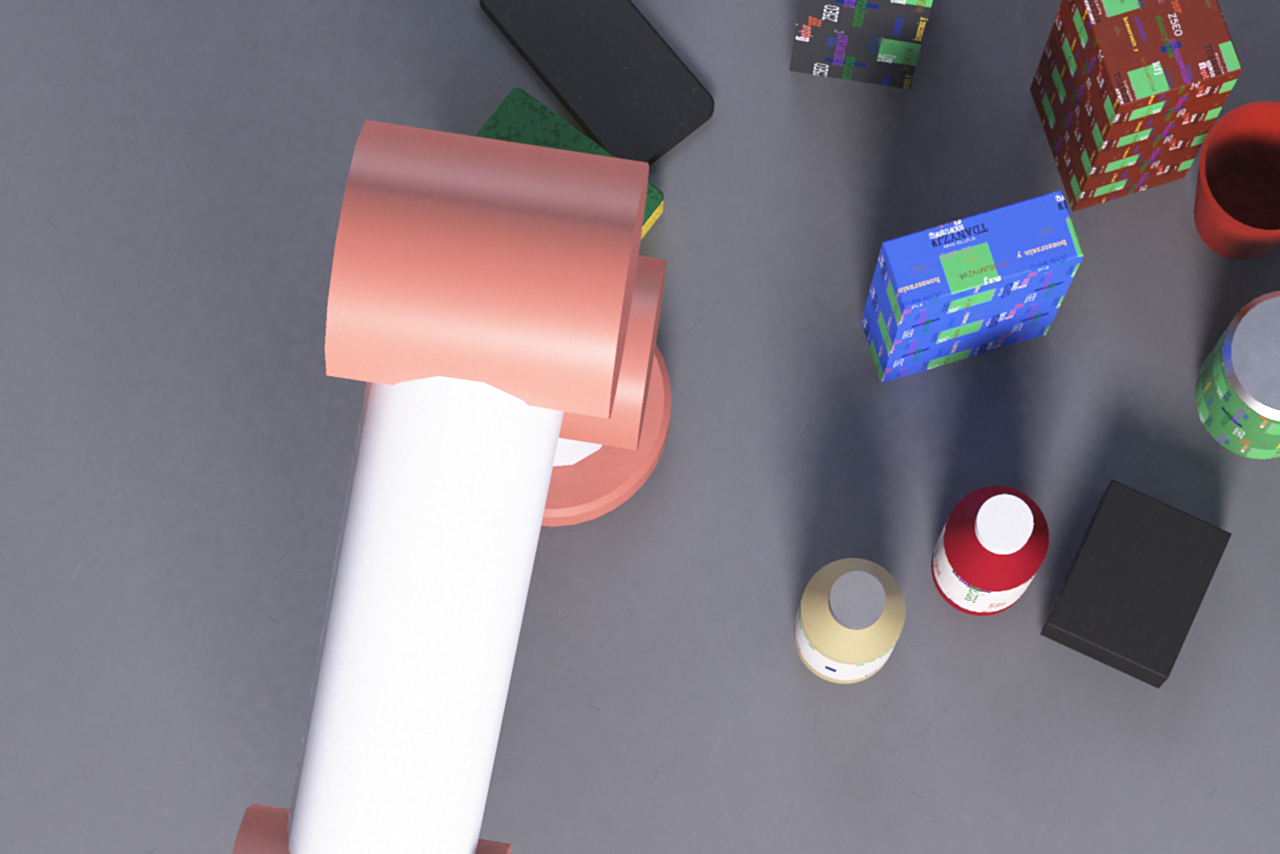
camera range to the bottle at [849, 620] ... 2.05 m.
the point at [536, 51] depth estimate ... 2.24 m.
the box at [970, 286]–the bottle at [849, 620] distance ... 0.19 m.
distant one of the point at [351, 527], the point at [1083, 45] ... The point at [1083, 45].
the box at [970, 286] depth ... 2.03 m.
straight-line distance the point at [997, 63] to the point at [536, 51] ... 0.27 m.
